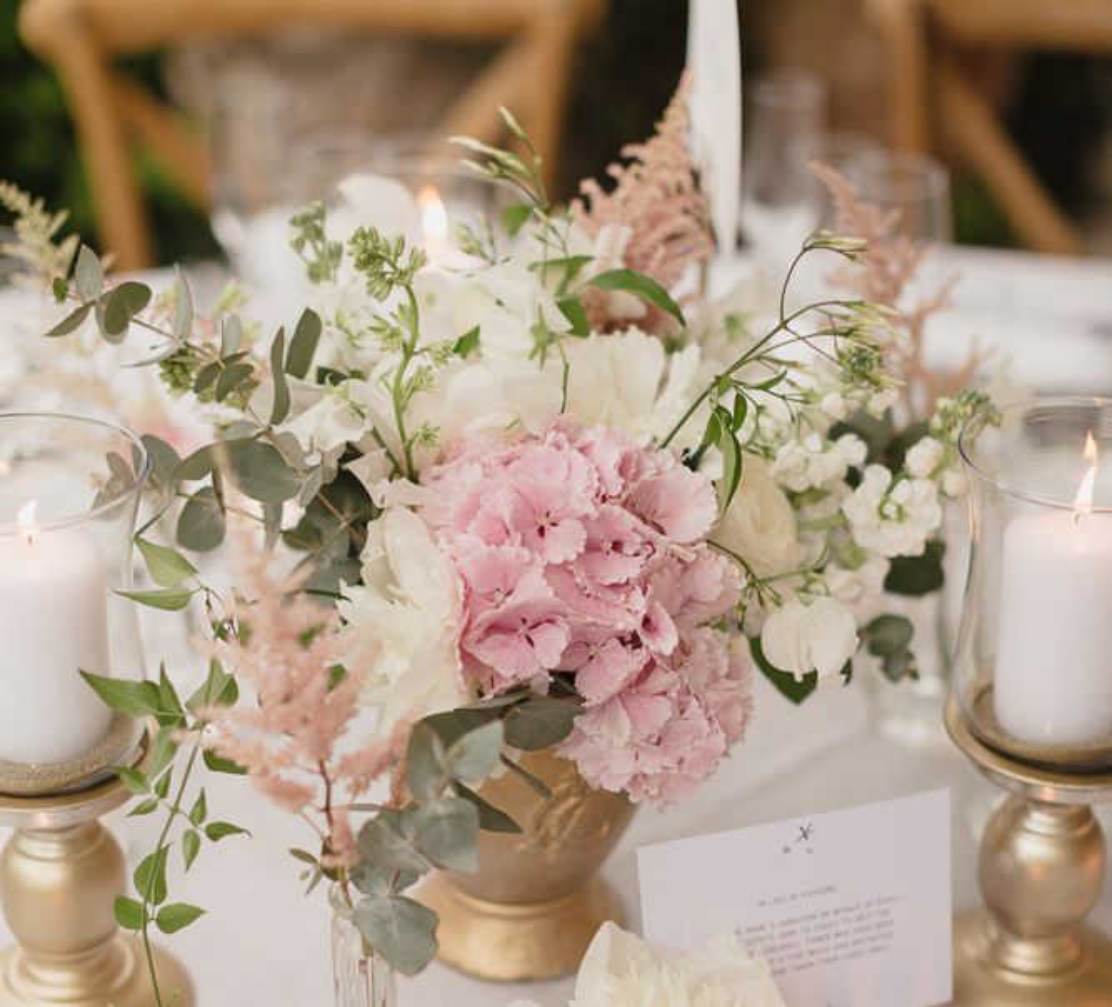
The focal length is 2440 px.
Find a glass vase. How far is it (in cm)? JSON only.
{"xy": [931, 681], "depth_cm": 129.2}
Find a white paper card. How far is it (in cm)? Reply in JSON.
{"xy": [821, 901], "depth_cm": 104.1}
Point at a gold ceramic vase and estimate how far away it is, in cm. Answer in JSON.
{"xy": [532, 877], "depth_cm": 106.6}
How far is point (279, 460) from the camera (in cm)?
97.5
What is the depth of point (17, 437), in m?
1.030
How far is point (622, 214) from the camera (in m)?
1.075
